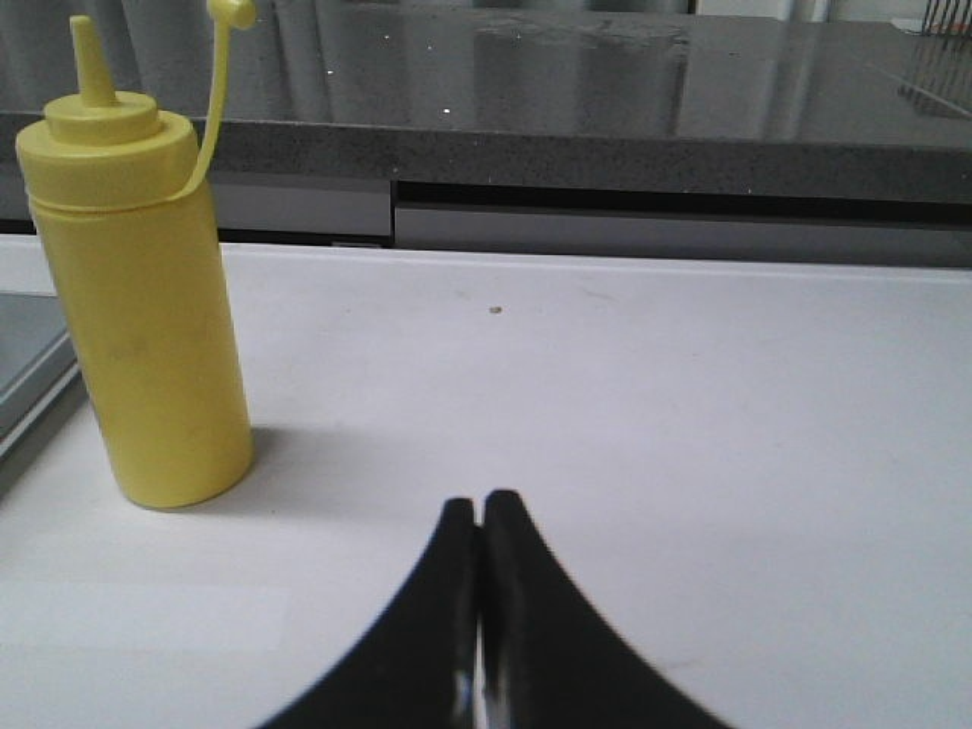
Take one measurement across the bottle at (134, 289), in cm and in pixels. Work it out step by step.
Physical size ≈ 17.4 cm
Edges: (134, 501), (135, 93)
Size in the image = √((135 − 134)² + (501 − 93)²) = 408 px
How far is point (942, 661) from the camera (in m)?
0.279
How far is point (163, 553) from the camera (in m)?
0.315
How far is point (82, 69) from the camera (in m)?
0.258
